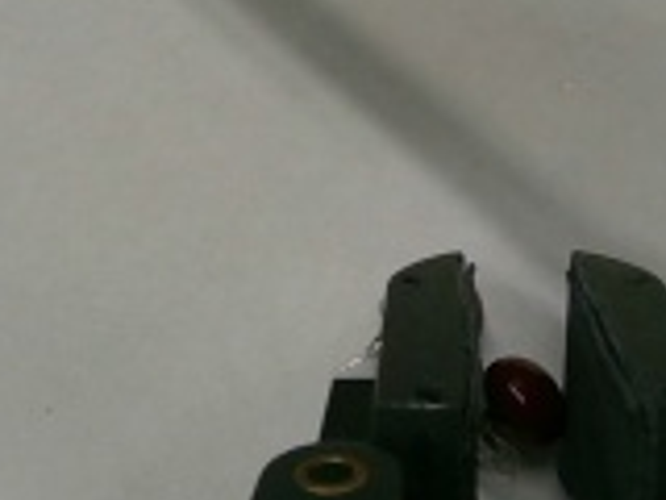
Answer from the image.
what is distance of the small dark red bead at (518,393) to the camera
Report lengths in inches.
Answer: Close to 3.5 in.
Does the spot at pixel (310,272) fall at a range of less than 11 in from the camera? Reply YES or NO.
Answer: YES
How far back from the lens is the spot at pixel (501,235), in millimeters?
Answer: Approximately 123 mm.
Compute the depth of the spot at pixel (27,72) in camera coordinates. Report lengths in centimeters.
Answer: Roughly 16.4 cm from the viewpoint.
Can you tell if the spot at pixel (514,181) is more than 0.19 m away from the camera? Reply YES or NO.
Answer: NO
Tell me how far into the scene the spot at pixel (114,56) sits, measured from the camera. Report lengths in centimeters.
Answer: Approximately 16.1 cm.
